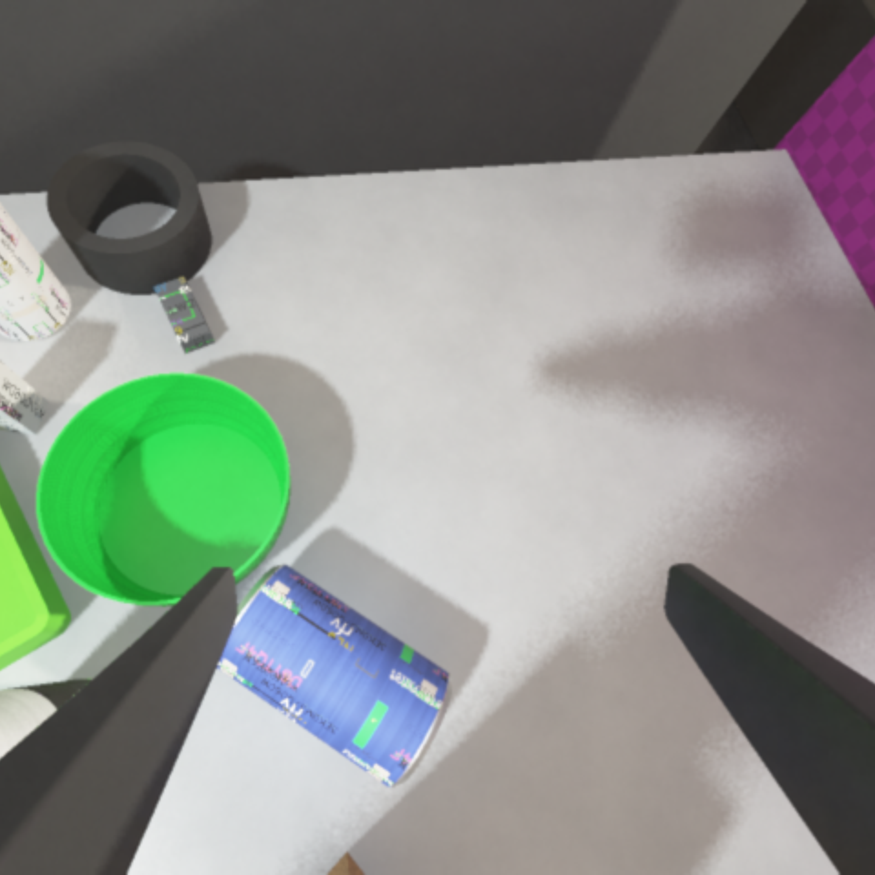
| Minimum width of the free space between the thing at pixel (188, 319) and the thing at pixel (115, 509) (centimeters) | 5.2 |
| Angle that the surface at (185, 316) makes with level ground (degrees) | 0 |
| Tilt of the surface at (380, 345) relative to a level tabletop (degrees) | 0 |
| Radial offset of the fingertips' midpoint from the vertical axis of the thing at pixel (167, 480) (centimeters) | 14.3 |
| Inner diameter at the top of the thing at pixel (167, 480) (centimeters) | 13.1 |
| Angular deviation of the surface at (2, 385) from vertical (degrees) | 0 |
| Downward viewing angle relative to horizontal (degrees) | 67 |
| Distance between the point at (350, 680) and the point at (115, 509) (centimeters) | 19.2 |
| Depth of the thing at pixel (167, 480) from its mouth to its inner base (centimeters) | 5.9 |
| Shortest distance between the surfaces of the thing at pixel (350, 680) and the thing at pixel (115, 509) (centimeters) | 0.8 |
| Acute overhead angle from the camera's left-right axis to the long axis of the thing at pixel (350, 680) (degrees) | 30 |
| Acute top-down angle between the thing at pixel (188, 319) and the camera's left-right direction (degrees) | 60 |
